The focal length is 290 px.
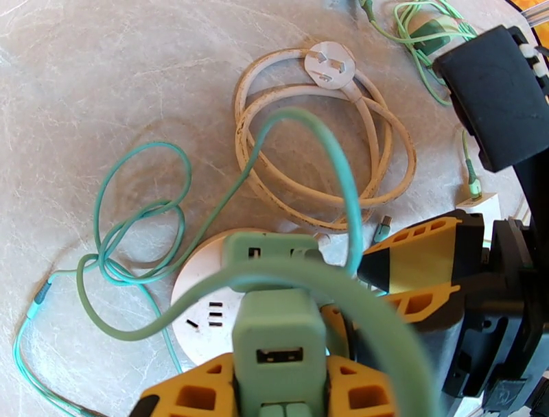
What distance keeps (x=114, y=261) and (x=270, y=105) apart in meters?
0.153

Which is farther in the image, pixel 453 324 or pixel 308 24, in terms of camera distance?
pixel 308 24

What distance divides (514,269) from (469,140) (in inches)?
8.63

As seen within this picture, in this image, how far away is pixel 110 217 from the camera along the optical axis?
6.78 inches

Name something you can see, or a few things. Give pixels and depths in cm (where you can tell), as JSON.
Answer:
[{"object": "round white socket", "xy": [201, 304]}, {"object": "green plug", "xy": [278, 329], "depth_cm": 7.0}, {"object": "coiled cream cable", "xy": [322, 157]}, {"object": "flat three-pin plug", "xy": [329, 65], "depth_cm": 18.9}]

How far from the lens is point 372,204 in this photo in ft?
0.632

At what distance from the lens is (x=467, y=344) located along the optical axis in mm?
74

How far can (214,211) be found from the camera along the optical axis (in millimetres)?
187

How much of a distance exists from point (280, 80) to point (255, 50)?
0.032 metres

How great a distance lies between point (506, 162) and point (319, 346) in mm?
78

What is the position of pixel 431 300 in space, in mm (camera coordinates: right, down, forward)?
(51, 27, 84)

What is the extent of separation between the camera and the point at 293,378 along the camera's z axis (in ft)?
0.225

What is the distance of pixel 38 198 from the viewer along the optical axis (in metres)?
0.157

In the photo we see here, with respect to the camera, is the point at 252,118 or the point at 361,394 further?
the point at 252,118

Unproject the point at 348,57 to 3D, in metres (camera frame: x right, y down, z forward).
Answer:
(0.053, -0.123, 0.190)

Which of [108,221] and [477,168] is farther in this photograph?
[477,168]

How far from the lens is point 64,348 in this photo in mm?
164

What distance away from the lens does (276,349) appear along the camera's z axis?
0.070m
